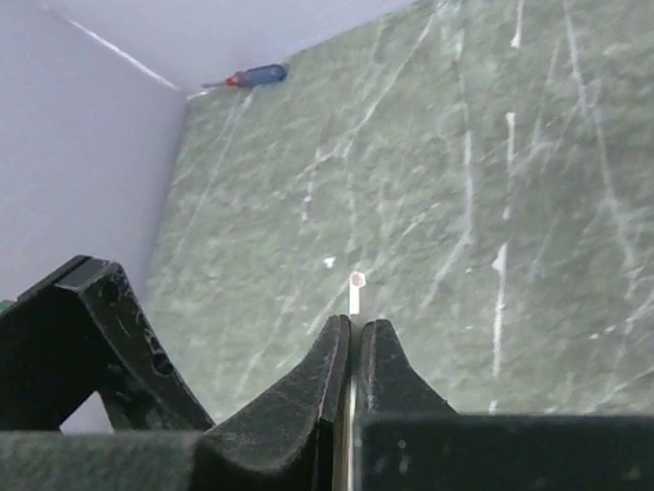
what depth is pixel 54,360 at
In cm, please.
21.1
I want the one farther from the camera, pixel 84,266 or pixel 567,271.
pixel 567,271
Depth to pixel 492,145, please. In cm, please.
47.1
